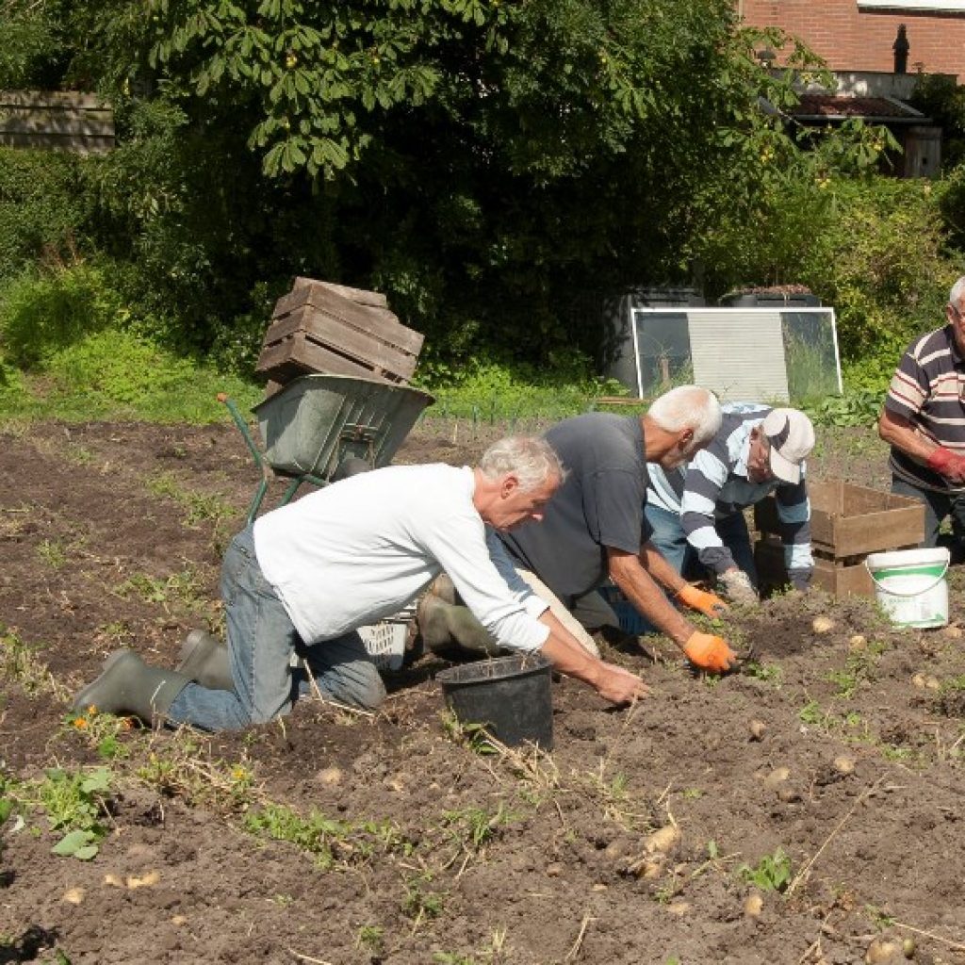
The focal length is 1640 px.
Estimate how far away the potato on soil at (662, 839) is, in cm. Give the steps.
Edges: (647, 852), (680, 830)
Physical size ≈ 11.6 cm
Size in the image = √((680 − 647)² + (852 − 830)²) = 40 px
Distance = focal length × physical size / size in the image = 1640 × 11.6 / 40 = 475.6 cm
